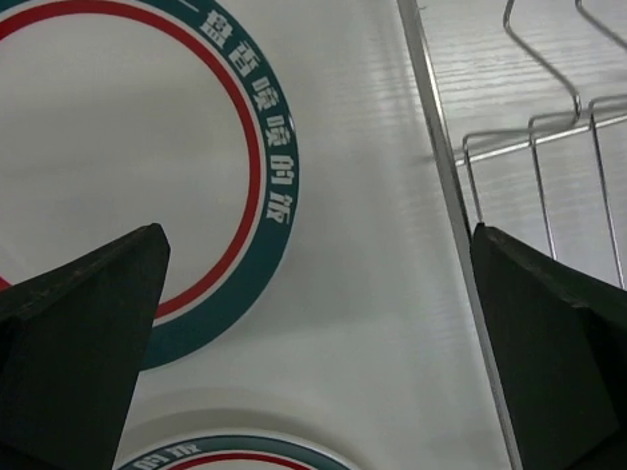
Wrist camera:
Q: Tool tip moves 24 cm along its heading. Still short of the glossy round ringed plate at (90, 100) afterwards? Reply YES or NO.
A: NO
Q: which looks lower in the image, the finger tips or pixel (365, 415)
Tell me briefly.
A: In the image, pixel (365, 415) appears lower than the finger tips.
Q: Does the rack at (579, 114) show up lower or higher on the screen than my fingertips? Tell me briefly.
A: The rack at (579, 114) is higher in the picture.
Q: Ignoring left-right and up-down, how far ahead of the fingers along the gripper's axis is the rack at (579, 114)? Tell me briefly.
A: About 10.7 cm.
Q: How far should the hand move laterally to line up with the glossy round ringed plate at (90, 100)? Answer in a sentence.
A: I'd say 11.3 cm to the left.
